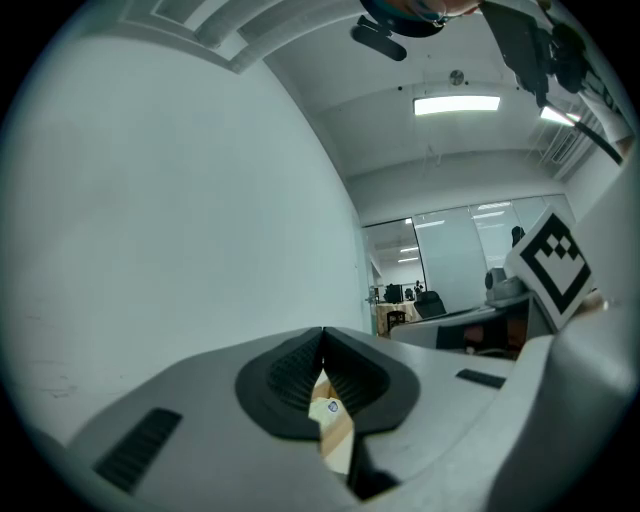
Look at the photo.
Of the spot at pixel [442, 227] and the spot at pixel [307, 249], the one nearer the lens is the spot at pixel [307, 249].
A string stretched from the spot at pixel [442, 227] to the spot at pixel [307, 249] would measure 255.6 centimeters.
The distance from the camera to the spot at pixel [252, 216] is 47.1 centimeters.
